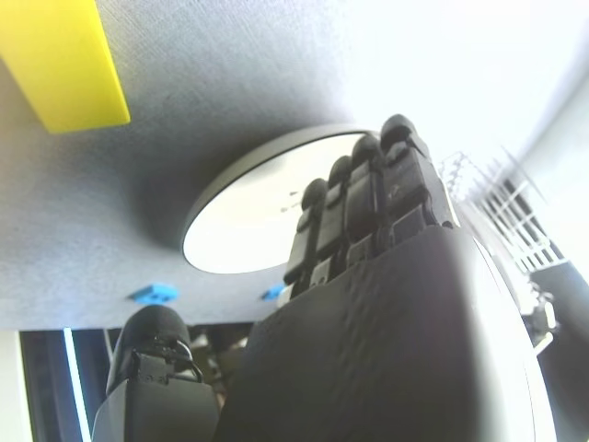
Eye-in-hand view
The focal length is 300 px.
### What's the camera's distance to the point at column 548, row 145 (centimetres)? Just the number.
43.7

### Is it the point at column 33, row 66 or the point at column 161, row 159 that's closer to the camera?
point at column 33, row 66

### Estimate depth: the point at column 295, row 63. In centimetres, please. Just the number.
15.4

